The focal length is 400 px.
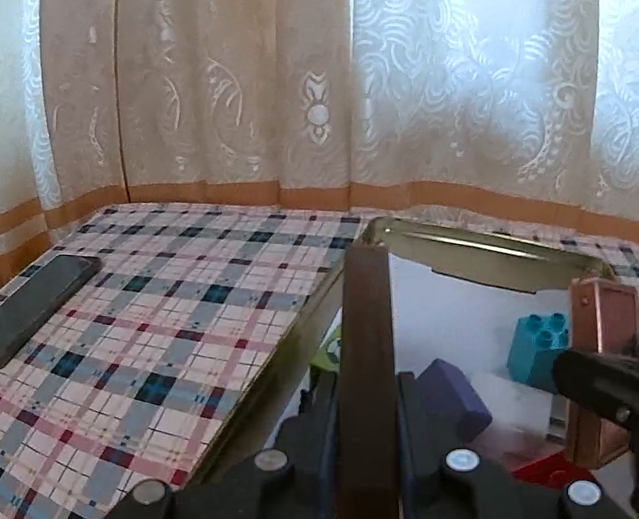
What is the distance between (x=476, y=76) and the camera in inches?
15.09

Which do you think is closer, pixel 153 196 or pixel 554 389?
pixel 554 389

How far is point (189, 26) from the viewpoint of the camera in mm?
388

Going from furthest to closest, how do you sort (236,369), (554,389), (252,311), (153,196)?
1. (153,196)
2. (252,311)
3. (236,369)
4. (554,389)

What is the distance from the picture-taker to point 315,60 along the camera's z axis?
1.246 feet

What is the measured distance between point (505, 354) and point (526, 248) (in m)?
0.099

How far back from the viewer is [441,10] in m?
0.361

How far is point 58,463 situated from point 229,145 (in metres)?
0.388

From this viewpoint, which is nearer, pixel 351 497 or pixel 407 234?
pixel 351 497

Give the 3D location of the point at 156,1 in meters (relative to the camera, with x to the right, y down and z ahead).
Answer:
(-0.203, -0.307, 0.373)

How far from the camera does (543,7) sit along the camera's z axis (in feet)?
0.981

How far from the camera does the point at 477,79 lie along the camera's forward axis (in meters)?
0.385

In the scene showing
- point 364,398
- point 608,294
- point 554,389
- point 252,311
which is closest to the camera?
point 364,398

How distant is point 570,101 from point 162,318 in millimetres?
444

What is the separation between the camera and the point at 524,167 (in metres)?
0.401

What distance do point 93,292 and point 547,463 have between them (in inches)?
14.41

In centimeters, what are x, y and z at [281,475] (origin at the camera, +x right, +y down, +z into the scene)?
(-0.8, 4.2, 6.9)

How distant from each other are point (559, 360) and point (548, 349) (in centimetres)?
7.4

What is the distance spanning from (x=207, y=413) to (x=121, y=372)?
0.247 feet

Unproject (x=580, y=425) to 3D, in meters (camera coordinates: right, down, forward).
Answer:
(0.097, 0.062, 0.116)

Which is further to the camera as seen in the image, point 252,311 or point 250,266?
point 250,266

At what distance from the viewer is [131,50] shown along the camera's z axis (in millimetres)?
408

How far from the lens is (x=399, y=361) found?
23.5 cm
